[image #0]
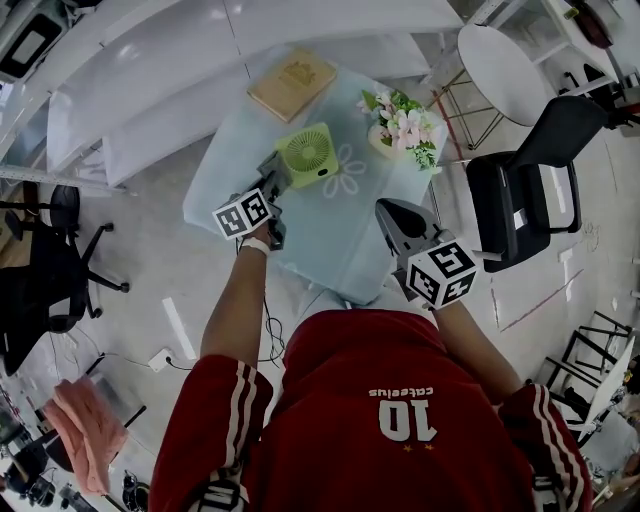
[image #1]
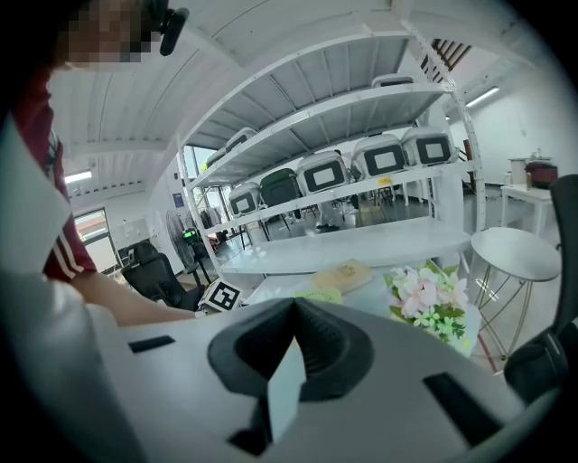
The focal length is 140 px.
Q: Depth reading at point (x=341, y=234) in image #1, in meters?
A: around 1.17 meters
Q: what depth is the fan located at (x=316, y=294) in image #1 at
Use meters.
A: around 0.35 meters
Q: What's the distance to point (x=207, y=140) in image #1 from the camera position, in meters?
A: around 1.06 meters
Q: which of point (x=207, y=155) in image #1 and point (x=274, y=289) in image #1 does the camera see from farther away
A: point (x=207, y=155) in image #1
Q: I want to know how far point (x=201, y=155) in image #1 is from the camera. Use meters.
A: around 3.96 meters
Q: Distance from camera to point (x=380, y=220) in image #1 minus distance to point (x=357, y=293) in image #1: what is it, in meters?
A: around 1.81 meters
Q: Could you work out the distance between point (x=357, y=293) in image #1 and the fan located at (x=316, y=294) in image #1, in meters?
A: around 0.21 meters
